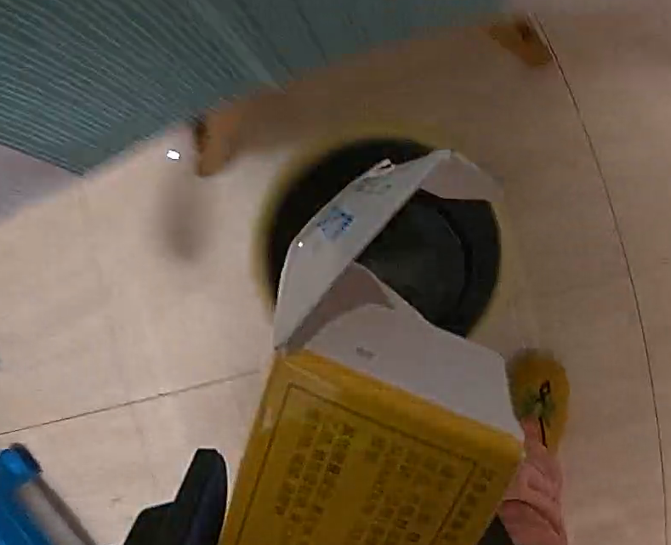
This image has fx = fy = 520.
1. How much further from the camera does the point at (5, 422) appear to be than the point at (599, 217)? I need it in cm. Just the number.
17.6
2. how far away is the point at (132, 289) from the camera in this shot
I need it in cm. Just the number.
76.3
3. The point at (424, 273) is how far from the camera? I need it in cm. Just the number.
64.1
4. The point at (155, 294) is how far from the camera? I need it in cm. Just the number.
75.5
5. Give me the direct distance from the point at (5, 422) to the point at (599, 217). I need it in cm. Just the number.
105.9
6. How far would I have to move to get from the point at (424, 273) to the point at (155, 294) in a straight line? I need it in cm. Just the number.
40.1
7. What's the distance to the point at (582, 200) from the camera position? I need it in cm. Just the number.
64.3
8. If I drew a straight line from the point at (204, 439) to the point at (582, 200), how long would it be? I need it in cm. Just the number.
64.2
